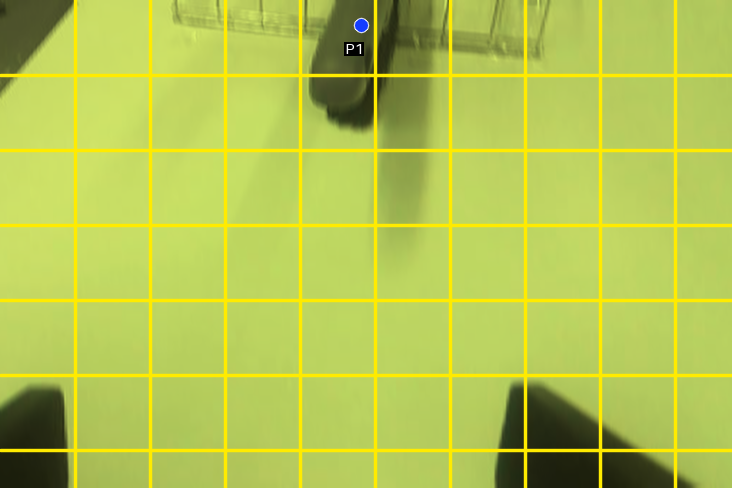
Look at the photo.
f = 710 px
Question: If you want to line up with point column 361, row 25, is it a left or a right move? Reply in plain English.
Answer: Right, that's it.

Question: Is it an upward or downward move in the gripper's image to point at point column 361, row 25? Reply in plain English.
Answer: Shift up.

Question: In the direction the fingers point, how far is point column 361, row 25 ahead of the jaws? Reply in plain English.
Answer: About 0.289 m.

